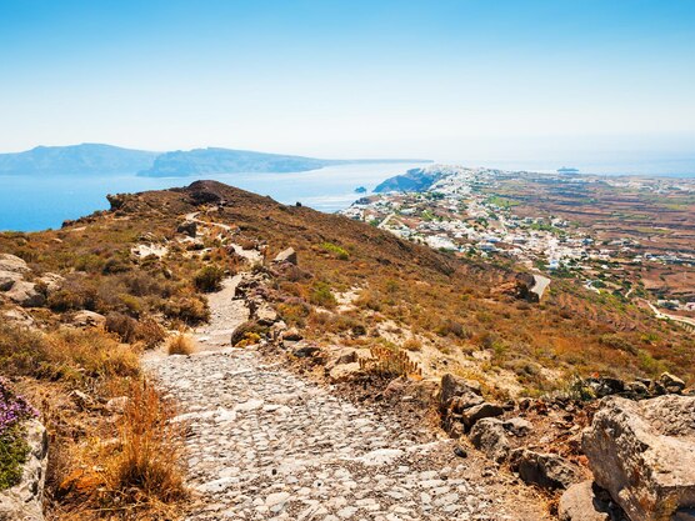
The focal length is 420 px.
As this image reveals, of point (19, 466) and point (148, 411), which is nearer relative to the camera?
point (19, 466)

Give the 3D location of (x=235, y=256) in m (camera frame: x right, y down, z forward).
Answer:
(-7.53, -0.24, 28.47)

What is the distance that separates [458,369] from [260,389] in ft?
23.1

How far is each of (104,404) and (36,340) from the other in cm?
214

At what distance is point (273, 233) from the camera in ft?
143

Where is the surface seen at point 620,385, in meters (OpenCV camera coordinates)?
(5.49, 2.52, 8.46)

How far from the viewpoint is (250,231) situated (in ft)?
140

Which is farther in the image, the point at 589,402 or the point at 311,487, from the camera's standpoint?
the point at 589,402

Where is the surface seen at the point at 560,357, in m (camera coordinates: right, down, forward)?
(8.59, 3.94, 16.98)

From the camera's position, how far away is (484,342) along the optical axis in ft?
56.8

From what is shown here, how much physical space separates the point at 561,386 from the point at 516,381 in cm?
129

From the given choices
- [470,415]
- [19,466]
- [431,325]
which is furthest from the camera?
[431,325]

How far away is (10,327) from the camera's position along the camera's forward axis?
852cm

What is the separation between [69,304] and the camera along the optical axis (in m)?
13.7

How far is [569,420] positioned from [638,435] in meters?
3.11

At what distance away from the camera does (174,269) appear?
78.4 ft

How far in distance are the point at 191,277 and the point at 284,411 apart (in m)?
16.0

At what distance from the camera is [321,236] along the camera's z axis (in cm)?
4639

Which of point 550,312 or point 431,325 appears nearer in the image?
point 431,325

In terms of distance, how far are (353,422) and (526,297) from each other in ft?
94.5

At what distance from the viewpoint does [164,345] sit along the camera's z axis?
13001mm

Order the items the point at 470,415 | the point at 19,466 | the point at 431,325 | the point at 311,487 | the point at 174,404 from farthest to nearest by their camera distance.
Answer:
the point at 431,325 > the point at 174,404 > the point at 470,415 > the point at 311,487 > the point at 19,466

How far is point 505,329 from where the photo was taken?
2039 centimetres
